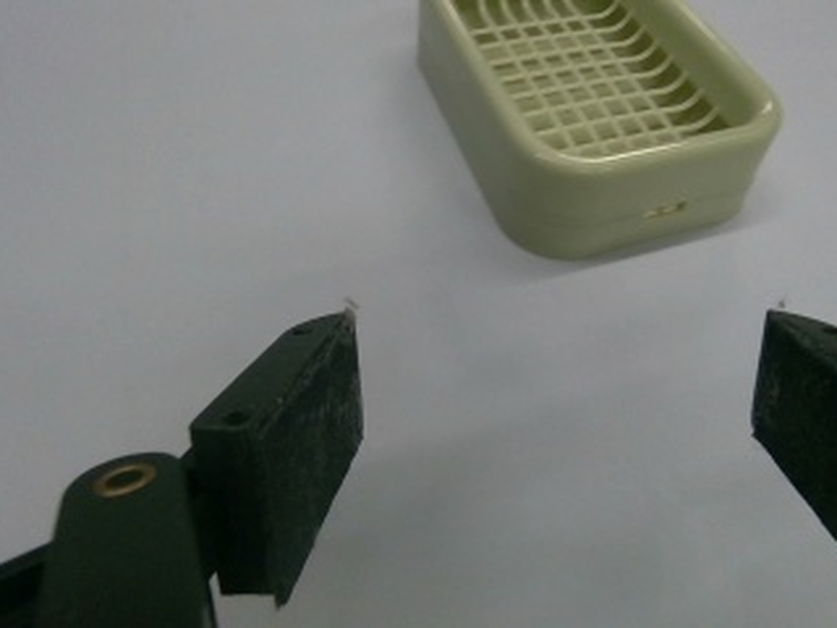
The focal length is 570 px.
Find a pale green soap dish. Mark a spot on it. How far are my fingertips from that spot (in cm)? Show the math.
Where the fingertips would meet: at (548, 352), depth ≈ 11.4 cm
Pale green soap dish: at (595, 116), depth ≈ 18.7 cm
Forward = object depth − fingertip depth = 18.7 − 11.4 = 7.3 cm
Right of the fingertips ≈ 2.2 cm
Down from the fingertips ≈ -7.3 cm
Straight-line distance = √(forward² + right² + down²) = √(7.3² + 2.2² + (-7.3)²) = 10.6 cm
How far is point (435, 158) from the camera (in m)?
0.190
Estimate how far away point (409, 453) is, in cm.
13.2
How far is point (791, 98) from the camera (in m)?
0.226
